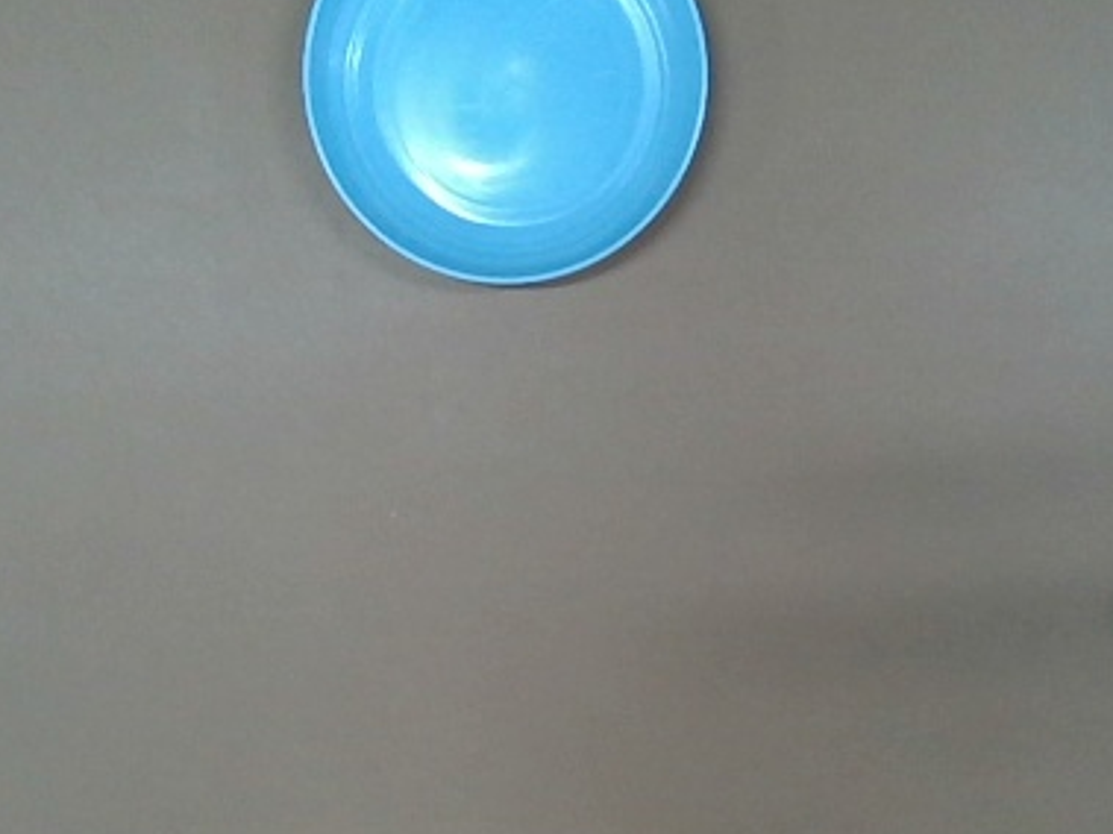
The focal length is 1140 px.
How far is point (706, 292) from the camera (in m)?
0.598
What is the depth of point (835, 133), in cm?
58.6
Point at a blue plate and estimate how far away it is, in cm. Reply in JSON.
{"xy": [506, 36], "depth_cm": 57.7}
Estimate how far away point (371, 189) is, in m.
0.578
